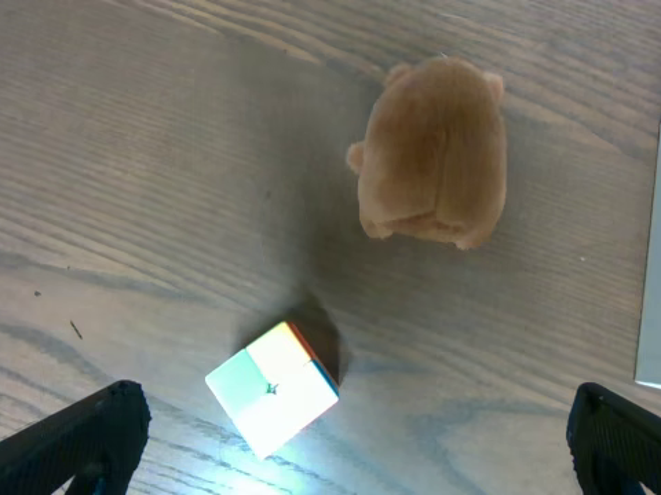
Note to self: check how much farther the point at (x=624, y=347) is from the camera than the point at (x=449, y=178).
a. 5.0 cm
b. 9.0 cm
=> a
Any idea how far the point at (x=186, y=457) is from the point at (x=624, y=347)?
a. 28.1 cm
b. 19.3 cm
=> a
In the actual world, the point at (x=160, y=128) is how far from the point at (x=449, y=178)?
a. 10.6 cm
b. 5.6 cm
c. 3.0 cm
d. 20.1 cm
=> d
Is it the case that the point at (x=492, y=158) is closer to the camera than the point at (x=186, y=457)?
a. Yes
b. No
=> a
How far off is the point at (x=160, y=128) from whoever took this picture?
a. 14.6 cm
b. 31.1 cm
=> b
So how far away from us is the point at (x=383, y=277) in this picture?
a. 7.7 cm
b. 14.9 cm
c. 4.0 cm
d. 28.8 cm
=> d
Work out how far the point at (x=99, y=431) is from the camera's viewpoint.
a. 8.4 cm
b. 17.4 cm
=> a
